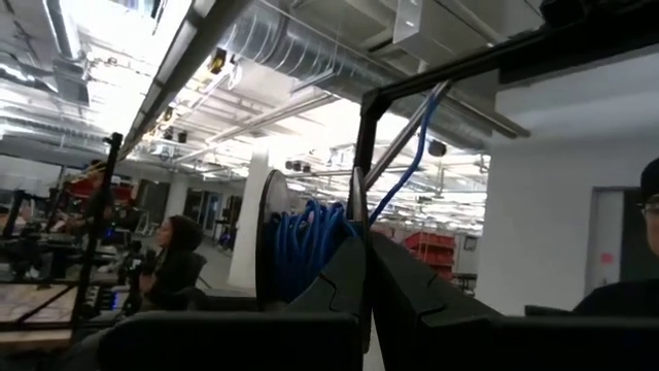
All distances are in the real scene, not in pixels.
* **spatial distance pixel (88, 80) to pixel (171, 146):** 5.6 ft.
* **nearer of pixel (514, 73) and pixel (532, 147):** Pixel (514, 73).
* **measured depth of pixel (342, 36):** 9.3 ft.
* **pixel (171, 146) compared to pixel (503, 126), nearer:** Pixel (503, 126).
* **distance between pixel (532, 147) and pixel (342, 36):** 7.1 ft.
